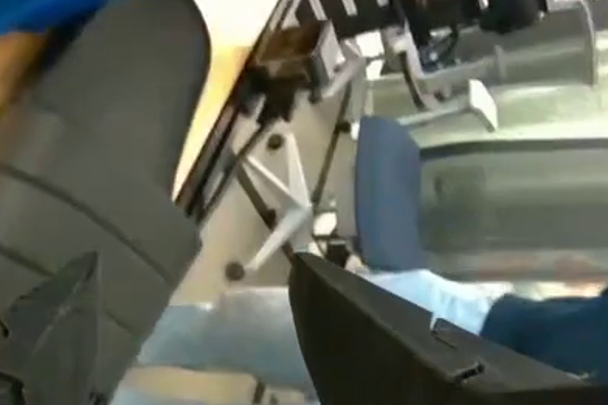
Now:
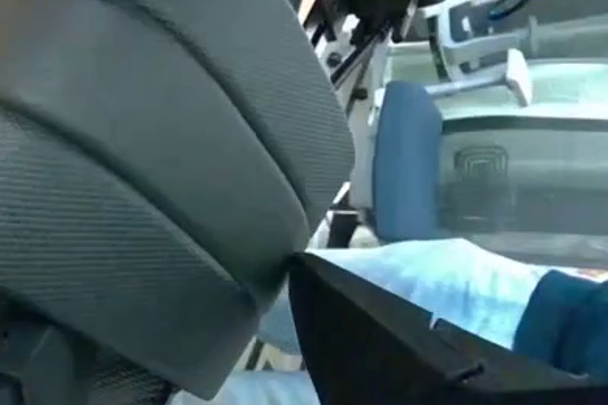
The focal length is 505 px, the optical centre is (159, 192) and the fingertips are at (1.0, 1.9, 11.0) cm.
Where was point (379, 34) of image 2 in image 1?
[275, 116]
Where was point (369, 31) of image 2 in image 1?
[267, 115]
